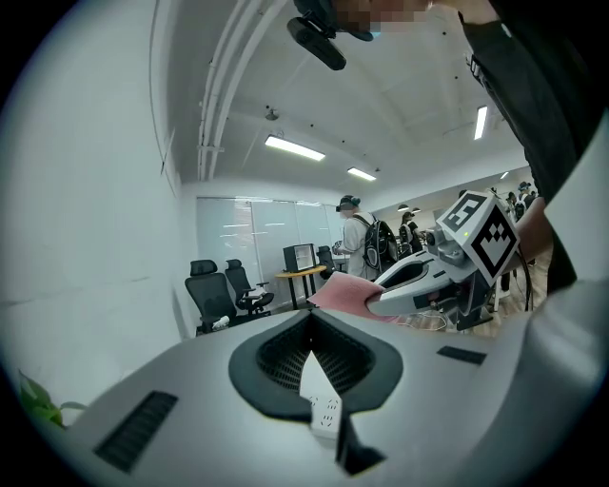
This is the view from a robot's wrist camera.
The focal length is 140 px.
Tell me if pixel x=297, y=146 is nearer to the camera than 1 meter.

nope

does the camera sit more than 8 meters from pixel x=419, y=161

nope

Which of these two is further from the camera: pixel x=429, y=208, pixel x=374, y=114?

The farther one is pixel x=429, y=208.

